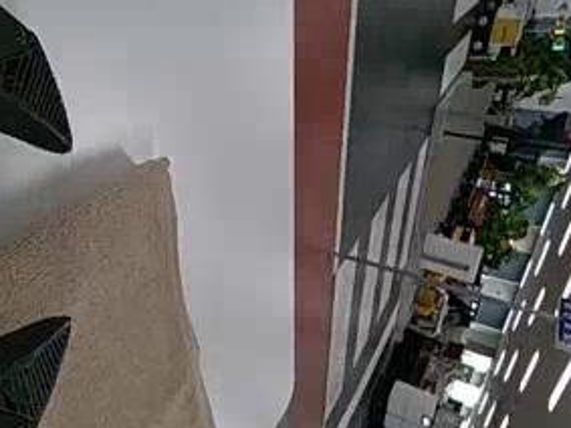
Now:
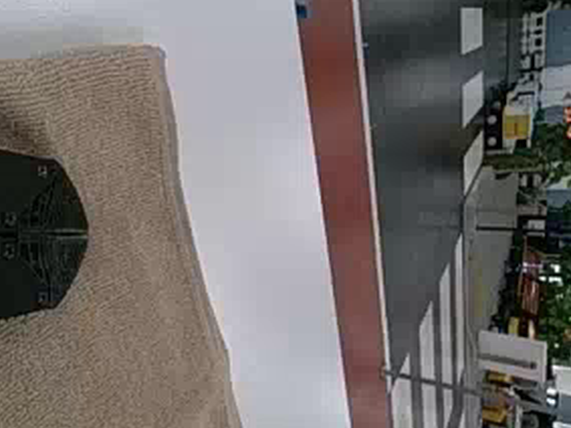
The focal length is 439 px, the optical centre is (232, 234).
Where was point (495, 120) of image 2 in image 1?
[486, 21]
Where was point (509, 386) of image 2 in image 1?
[442, 286]
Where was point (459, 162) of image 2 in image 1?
[440, 62]
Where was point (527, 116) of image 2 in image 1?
[518, 21]
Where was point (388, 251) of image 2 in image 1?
[355, 137]
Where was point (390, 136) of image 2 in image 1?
[377, 12]
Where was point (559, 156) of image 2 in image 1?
[538, 69]
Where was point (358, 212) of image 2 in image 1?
[331, 89]
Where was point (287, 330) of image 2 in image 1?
[237, 30]
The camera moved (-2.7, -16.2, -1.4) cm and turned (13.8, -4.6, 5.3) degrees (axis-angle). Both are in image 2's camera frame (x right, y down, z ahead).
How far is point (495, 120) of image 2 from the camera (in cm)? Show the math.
In image 1: (486, 21)
Lens distortion: small
Without the rotation = (486, 21) rotated by (-13.8, 4.6, -5.3) degrees = (494, 111)
Shift in y = 111 - 120 = -9 px, too small to triangulate
Depth by eye: about 768.4 cm
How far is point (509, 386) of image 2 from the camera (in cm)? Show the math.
In image 1: (442, 286)
Lens distortion: small
Without the rotation = (442, 286) rotated by (-13.8, 4.6, -5.3) degrees = (510, 379)
Shift in y = 379 - 386 = -7 px, too small to triangulate
Depth by eye: about 754.9 cm
